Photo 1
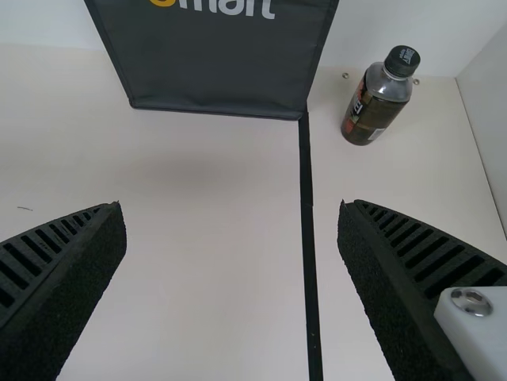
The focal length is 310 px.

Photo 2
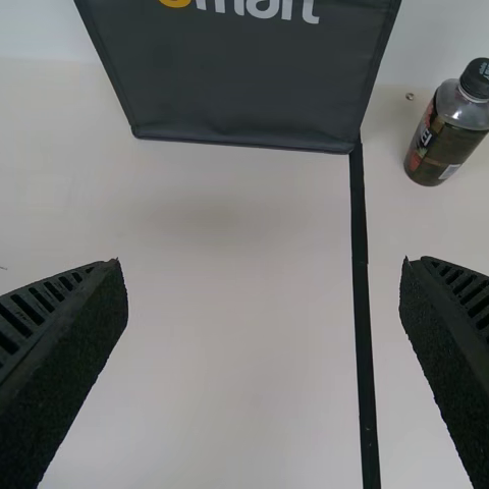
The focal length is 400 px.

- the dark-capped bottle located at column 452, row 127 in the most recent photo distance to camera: 43.1cm
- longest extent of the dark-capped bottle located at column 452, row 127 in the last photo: 16.5cm
